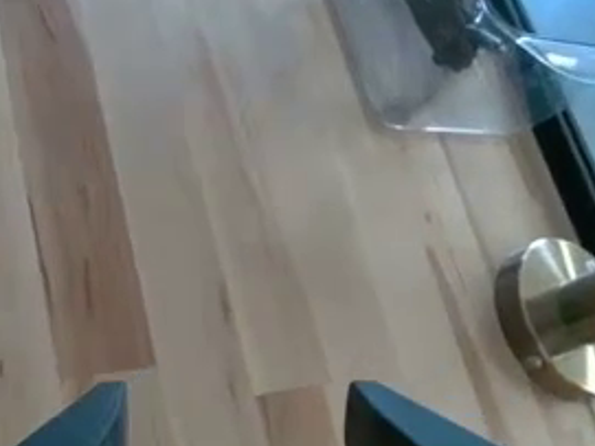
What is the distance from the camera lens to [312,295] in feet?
1.182

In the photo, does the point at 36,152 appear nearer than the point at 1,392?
No

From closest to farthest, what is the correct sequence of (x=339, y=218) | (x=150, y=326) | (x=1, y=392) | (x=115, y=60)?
(x=1, y=392)
(x=150, y=326)
(x=115, y=60)
(x=339, y=218)

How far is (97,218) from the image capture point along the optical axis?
0.312m

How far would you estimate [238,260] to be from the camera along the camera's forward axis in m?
0.345

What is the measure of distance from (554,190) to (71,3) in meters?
0.338

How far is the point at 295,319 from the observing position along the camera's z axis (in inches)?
13.67

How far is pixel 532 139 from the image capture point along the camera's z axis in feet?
1.736

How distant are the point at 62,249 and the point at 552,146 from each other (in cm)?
36.0

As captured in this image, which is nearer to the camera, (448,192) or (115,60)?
(115,60)

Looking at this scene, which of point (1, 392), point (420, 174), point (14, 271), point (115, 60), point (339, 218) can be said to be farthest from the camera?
point (420, 174)

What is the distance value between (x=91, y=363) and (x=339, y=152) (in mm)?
199

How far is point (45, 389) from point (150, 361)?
48 mm

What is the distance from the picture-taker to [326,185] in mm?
400

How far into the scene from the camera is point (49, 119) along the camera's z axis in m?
0.321

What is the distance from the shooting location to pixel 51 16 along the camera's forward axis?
0.349 metres

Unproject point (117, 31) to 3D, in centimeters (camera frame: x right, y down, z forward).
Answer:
(-9.4, -9.9, 36.8)

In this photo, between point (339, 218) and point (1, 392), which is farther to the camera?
point (339, 218)

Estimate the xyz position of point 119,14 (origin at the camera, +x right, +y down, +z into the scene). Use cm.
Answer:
(-9.4, -11.0, 37.4)

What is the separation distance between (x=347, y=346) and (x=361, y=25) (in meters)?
0.218

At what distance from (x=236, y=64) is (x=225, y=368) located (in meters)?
0.177

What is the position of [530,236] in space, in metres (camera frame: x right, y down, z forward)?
(0.144, 0.010, 0.479)

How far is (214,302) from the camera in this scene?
326 millimetres
